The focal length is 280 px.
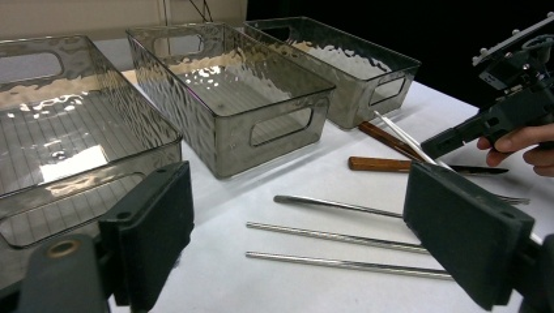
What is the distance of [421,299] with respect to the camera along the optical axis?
0.712 ft

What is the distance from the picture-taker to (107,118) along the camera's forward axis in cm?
34.5

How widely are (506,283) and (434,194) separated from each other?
0.027 meters

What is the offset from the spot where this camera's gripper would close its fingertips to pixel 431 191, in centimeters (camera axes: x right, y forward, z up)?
(3.7, -2.8, -0.3)

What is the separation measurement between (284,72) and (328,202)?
0.649 ft

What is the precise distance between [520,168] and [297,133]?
30.6 cm

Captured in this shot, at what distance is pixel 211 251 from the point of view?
0.227 m

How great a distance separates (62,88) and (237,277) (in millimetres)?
344

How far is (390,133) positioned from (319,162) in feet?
0.447

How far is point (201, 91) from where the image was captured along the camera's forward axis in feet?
1.401

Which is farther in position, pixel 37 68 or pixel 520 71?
pixel 37 68

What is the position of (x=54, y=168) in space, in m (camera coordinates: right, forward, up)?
(-0.215, 0.271, -0.012)

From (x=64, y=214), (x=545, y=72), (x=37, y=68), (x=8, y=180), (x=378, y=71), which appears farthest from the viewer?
(x=378, y=71)

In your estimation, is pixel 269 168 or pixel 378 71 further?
pixel 378 71

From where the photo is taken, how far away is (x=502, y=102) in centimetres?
28.7

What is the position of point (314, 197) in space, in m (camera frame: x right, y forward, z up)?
(0.038, 0.287, -0.041)

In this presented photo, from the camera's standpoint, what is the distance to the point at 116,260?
64 mm

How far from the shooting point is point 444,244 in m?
0.081

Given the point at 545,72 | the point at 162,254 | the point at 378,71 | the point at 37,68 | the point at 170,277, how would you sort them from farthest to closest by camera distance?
the point at 378,71 → the point at 37,68 → the point at 545,72 → the point at 170,277 → the point at 162,254

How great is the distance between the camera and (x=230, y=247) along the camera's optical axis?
23.2 centimetres

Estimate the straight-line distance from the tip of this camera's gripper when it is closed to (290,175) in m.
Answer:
0.197

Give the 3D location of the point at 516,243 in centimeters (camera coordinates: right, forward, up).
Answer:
(5.3, 6.2, -1.9)

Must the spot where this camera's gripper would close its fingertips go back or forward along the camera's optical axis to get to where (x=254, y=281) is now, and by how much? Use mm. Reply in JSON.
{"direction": "forward", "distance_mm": 99}

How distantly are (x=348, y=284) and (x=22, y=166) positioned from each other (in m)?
0.317

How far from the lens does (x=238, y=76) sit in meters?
0.481

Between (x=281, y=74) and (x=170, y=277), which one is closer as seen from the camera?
(x=170, y=277)

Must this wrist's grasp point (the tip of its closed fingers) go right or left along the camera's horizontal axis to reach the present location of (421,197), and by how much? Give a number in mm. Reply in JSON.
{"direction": "right", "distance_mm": 36}
